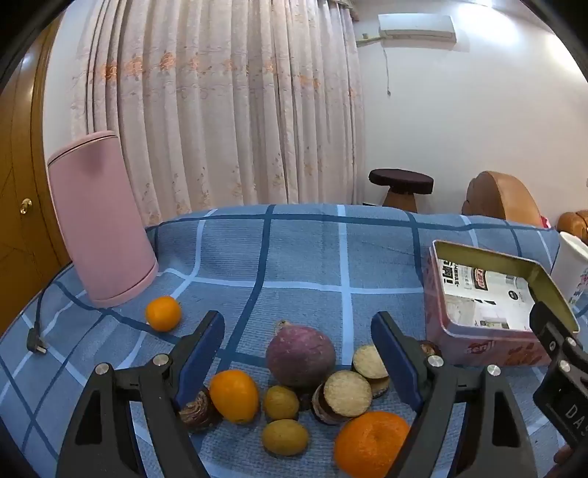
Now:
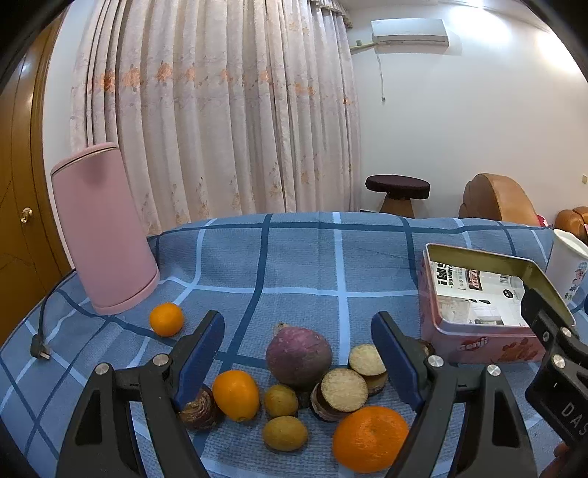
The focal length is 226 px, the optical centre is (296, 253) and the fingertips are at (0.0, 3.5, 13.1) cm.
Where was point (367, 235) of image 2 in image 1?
[372, 229]
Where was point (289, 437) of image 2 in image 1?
[289, 442]
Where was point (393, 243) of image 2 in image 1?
[399, 238]
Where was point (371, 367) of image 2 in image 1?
[376, 370]
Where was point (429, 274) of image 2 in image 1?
[436, 272]
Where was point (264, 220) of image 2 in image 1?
[267, 211]
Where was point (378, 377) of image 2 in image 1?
[383, 380]
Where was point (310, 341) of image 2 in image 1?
[313, 341]
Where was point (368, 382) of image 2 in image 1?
[372, 386]
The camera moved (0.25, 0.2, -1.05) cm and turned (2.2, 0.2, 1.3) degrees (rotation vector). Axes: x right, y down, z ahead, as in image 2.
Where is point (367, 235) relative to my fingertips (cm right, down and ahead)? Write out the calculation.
Match in image 1: (372, 229)
Lens distortion: small
Corrected for the turn = (372, 229) rotated by (-2.2, -0.2, -1.3) degrees = (370, 236)
Shift in x = 370 - 367 = 3 px, too small to triangulate
Depth by eye ≈ 30.6 cm
Right of the camera ≈ 10.0 cm
Down from the camera ≈ -2.5 cm
Offset = (right, down, depth) - fingertips = (10.0, -2.5, 30.6) - (0.0, 3.5, 13.1) = (10.0, -6.0, 17.5) cm
Is that point where the fingertips would close? no
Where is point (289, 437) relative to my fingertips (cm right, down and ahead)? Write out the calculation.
Match in image 1: (289, 442)
Lens distortion: too large to triangulate
Depth by eye ≈ 10.6 cm
Right of the camera ≈ -0.4 cm
Down from the camera ≈ 11.4 cm
Offset = (right, down, depth) - fingertips = (-0.4, 11.4, 10.6) - (0.0, 3.5, 13.1) = (-0.4, 7.9, -2.5) cm
Is that point where the fingertips would close? no
